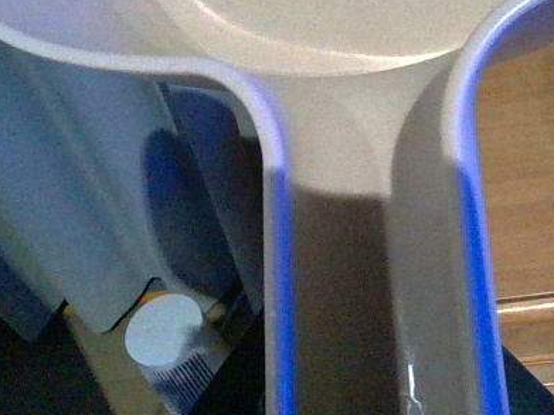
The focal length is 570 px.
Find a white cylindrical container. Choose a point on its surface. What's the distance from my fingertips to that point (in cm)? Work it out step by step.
Where the fingertips would meet: at (360, 304), depth ≈ 10.2 cm
White cylindrical container: at (177, 350), depth ≈ 74.6 cm
Forward = object depth − fingertip depth = 74.6 − 10.2 = 64.4 cm
Right of the fingertips ≈ -18.5 cm
Down from the fingertips ≈ 19.7 cm
Distance = √(forward² + right² + down²) = √(64.4² + (-18.5)² + 19.7²) = 69.8 cm
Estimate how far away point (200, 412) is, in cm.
7.0
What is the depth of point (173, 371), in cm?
74.3
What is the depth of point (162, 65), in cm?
8.8
